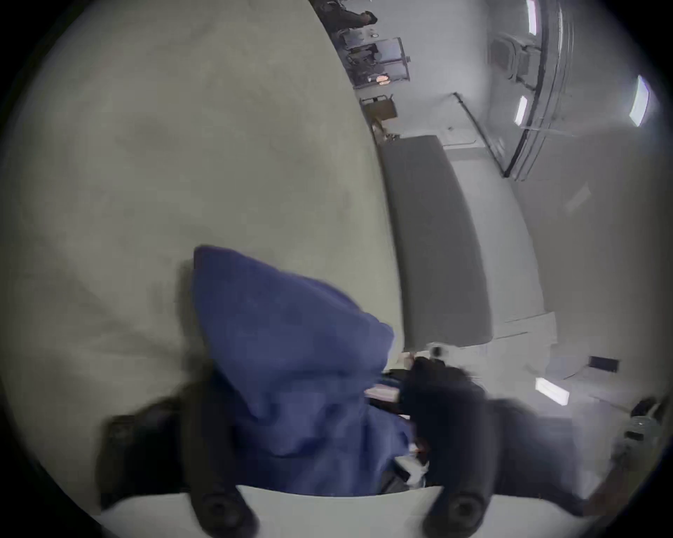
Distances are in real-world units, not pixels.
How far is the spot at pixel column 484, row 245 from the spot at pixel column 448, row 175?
The spot at pixel column 484, row 245 and the spot at pixel column 448, row 175 sit about 6215 mm from each other.
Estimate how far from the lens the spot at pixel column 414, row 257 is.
From where the picture was taken, the spot at pixel column 414, row 257 is about 1022 mm away.
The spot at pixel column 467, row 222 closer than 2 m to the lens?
yes
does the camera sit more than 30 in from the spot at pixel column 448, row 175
yes
